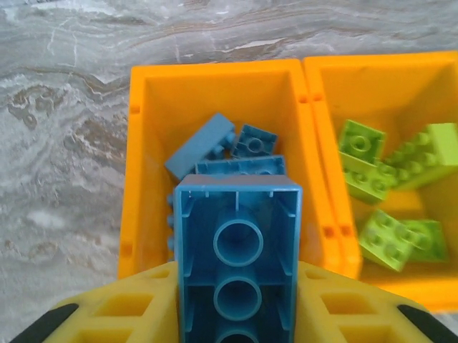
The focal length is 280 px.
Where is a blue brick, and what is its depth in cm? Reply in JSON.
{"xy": [256, 142], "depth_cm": 23.6}
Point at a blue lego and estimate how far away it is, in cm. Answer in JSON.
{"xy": [237, 221], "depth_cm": 7.6}
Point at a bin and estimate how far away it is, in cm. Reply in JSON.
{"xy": [396, 94], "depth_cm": 23.1}
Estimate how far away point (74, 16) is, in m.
0.309
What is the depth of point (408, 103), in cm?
24.5
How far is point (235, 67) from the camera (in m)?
0.196
